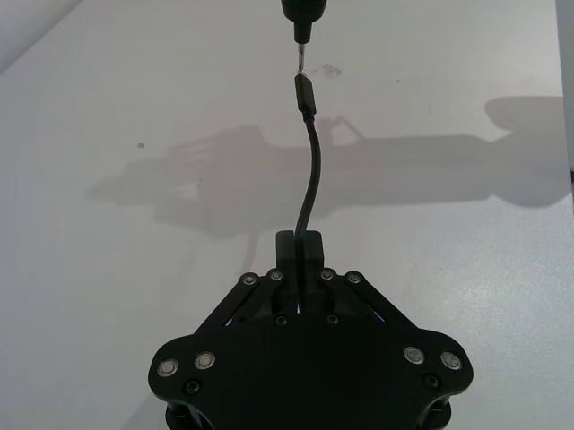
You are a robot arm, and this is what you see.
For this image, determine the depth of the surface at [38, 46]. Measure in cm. Approximately 40 centimeters.
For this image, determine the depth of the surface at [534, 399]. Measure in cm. Approximately 20 centimeters.
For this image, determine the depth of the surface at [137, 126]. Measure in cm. Approximately 32 centimeters.
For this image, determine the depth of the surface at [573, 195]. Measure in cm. Approximately 26 centimeters.
